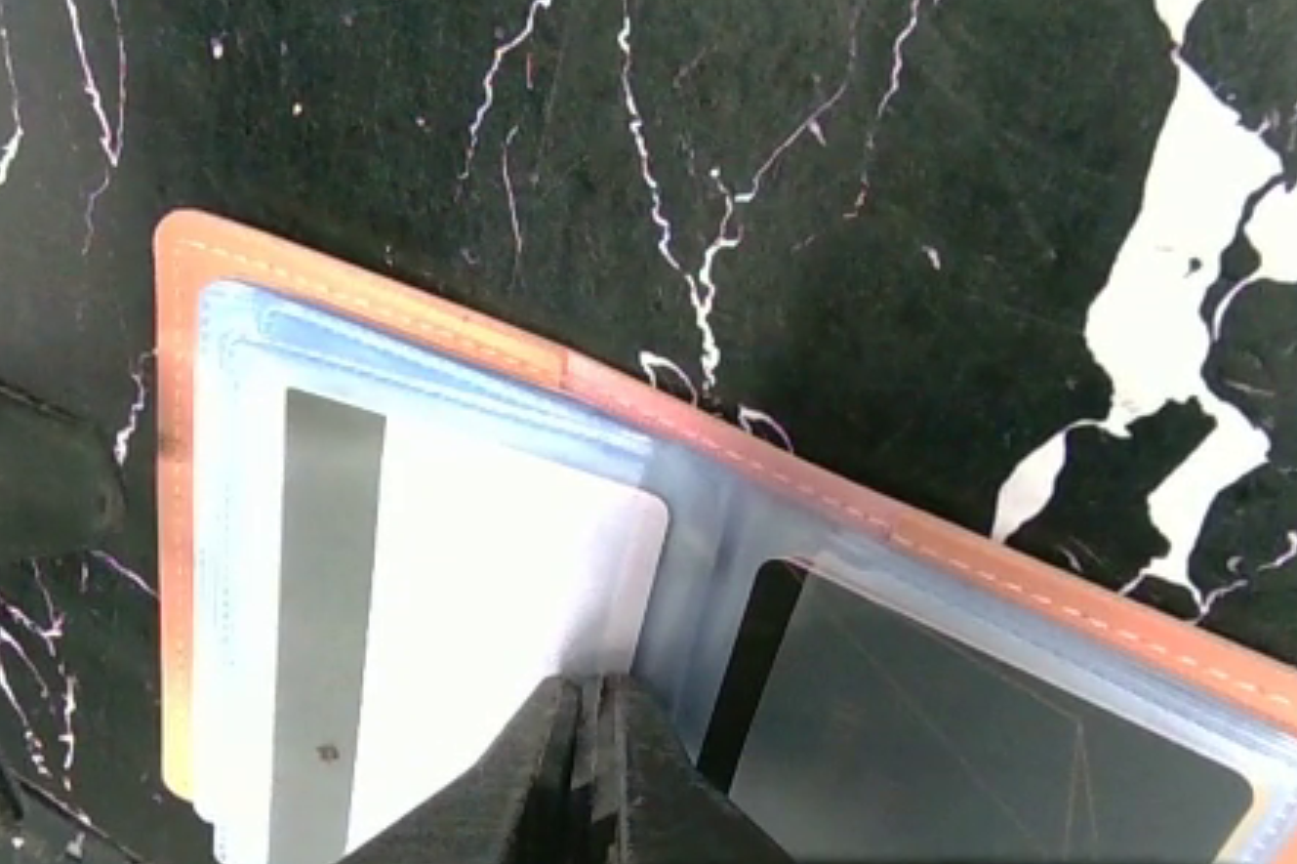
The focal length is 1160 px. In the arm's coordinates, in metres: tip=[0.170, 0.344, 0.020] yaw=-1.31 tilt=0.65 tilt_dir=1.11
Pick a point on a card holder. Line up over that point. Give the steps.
Card holder: pixel (425, 511)
Going straight down, the gripper lands at: (608, 674)
Gap right in the picture ≈ -0.022 m
Gap up in the picture ≈ 0.022 m
Picture right, in the arm's axes = (cos(yaw), sin(yaw)) = (cos(-1.31), sin(-1.31)) = (0.258, -0.966)
Picture up, in the arm's axes = (-sin(yaw), cos(yaw)) = (0.966, 0.258)
Move = gap right × picture right + gap up × picture up = -0.022 × (0.258, -0.966) + 0.022 × (0.966, 0.258) = (0.016, 0.027) m
New position = tip + move = (0.170, 0.344) + (0.016, 0.027) = (0.186, 0.371) m
Distance to move = √(0.016² + 0.027²) = 0.031 m
Lined up already (within 0.02 m)? 0.031 ≥ 0.02, so no
